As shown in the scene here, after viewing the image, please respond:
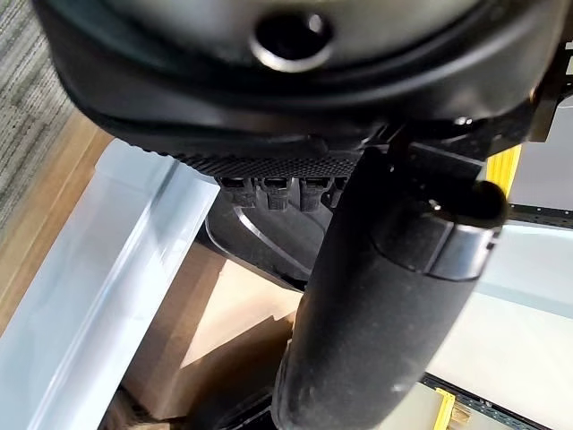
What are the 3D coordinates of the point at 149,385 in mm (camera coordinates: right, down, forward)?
(-144, 152, 259)

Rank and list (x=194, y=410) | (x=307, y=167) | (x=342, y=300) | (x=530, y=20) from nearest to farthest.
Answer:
(x=530, y=20) < (x=342, y=300) < (x=307, y=167) < (x=194, y=410)

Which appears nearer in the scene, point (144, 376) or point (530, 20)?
point (530, 20)

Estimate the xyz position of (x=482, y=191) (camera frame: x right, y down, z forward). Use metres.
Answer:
(0.038, -0.007, 0.057)

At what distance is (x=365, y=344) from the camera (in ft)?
0.212

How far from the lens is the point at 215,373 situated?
262mm

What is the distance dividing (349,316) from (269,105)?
48mm

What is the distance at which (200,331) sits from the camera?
10.06 inches

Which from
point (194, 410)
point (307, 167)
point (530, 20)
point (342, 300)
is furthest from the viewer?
point (194, 410)

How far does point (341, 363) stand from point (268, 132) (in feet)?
0.190

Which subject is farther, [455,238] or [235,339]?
[235,339]

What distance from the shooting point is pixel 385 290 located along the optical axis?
0.189 ft

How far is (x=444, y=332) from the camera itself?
0.063 m

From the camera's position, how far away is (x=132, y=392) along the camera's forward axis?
26.4 cm

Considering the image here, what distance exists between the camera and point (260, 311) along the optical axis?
0.933ft

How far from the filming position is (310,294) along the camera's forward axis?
2.87 inches

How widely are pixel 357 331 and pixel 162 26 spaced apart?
0.228 ft

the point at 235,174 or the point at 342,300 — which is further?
the point at 235,174

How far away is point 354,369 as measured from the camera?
0.226 ft

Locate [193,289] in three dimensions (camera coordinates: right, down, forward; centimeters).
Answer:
(-10.7, 6.4, 27.2)

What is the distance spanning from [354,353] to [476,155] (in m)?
0.052

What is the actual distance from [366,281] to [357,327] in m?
0.013

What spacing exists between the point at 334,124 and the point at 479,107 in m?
0.026
